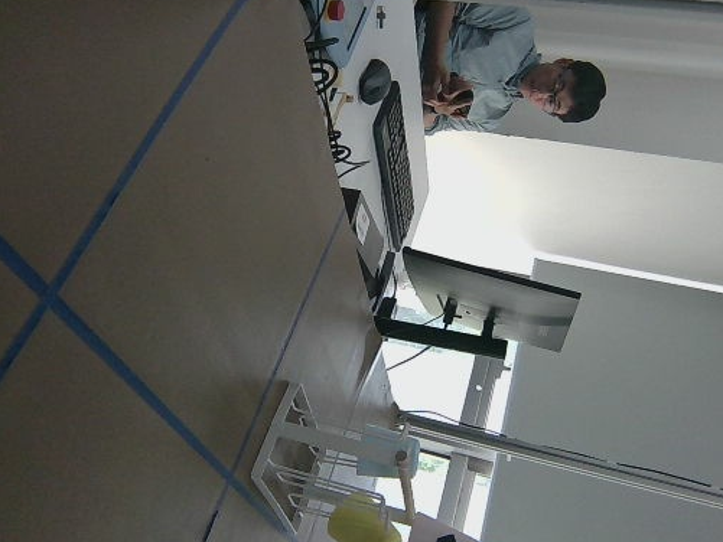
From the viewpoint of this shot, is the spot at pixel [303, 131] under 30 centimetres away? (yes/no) no
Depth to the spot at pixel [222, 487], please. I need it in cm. around 74 centimetres
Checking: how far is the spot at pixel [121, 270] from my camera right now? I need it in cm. around 50 centimetres
